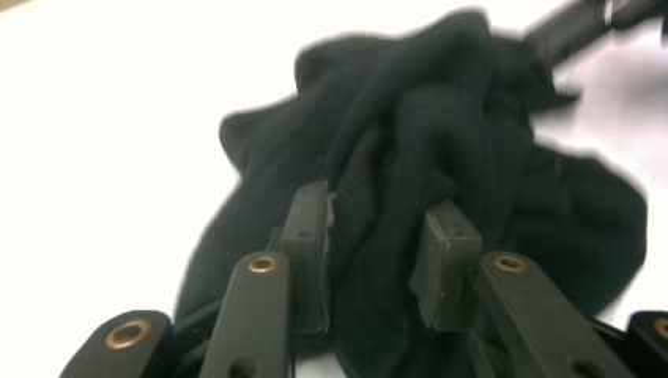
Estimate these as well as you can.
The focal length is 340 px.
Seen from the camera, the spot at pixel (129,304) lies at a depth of 0.160 m.
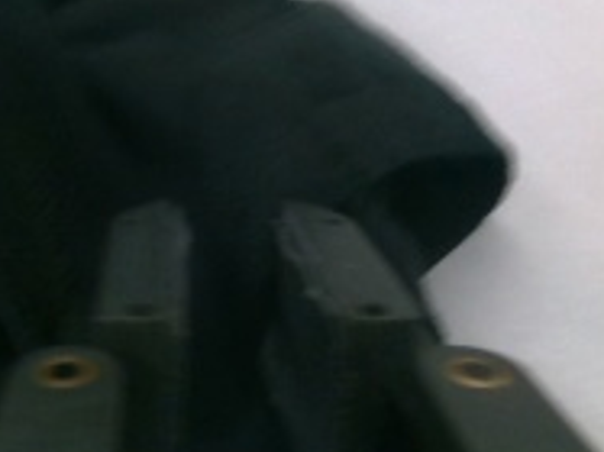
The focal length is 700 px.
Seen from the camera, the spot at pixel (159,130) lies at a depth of 0.137 m.
